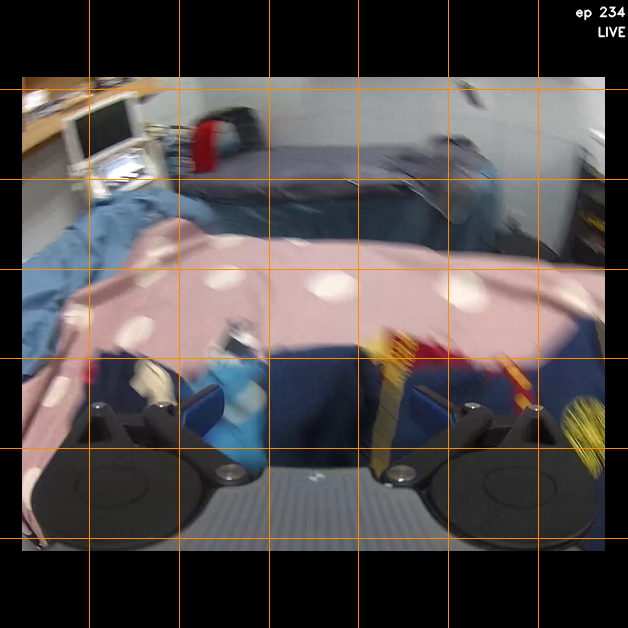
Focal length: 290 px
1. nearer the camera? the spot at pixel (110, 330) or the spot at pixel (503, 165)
The spot at pixel (110, 330)
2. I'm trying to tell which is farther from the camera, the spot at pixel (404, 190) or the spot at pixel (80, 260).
The spot at pixel (404, 190)
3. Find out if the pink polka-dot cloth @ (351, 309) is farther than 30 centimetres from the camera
Yes
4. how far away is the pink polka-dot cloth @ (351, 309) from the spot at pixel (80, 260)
62.3 centimetres
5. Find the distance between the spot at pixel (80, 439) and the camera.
6.1 centimetres
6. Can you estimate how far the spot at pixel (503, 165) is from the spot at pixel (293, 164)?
95.6 centimetres
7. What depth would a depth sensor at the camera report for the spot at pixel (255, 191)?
107.9 centimetres
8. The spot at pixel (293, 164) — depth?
111.7 centimetres
